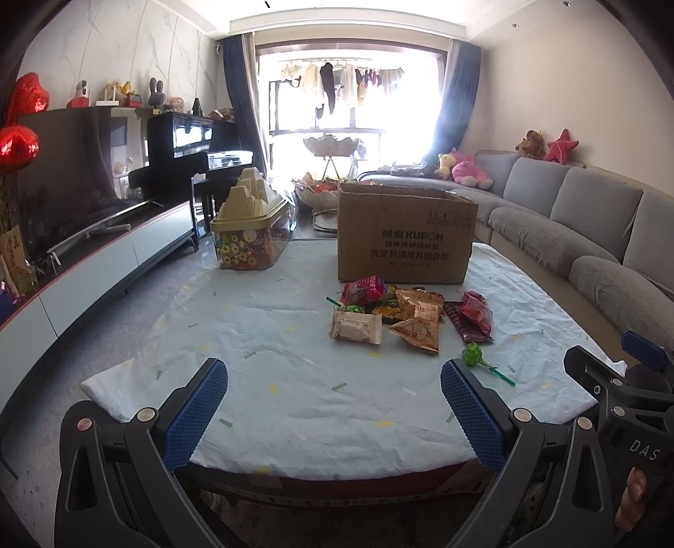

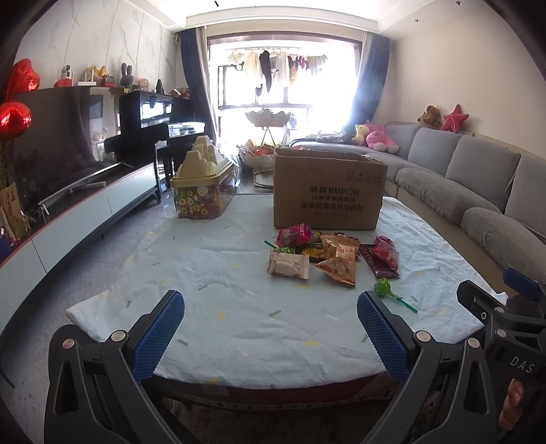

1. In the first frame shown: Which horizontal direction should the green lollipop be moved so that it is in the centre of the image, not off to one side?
left
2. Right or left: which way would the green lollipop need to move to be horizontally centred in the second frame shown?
left
